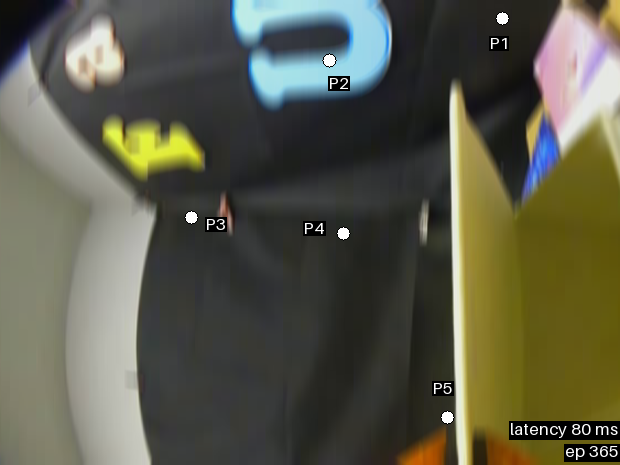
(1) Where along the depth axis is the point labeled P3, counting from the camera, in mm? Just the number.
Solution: 1358
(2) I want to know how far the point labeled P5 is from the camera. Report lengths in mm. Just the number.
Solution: 830
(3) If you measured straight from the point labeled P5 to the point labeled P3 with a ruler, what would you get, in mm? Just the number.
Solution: 1182
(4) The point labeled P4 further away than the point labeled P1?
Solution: yes
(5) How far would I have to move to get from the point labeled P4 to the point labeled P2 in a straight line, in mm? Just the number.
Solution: 637
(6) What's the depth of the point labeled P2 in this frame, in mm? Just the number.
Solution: 669
